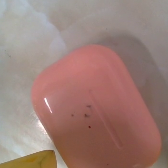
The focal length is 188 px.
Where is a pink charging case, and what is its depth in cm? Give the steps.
Location: (94, 115)
Endpoints: (53, 141), (140, 93)
Size in the image = √((140 - 53)² + (141 - 93)²) = 99 px
Actual size ≈ 4.1 cm
Distance = focal length × actual size / size in the image = 188 × 4.1 / 99 = 7.8 cm
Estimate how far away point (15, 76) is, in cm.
9.8
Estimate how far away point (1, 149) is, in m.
0.107
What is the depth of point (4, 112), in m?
0.103
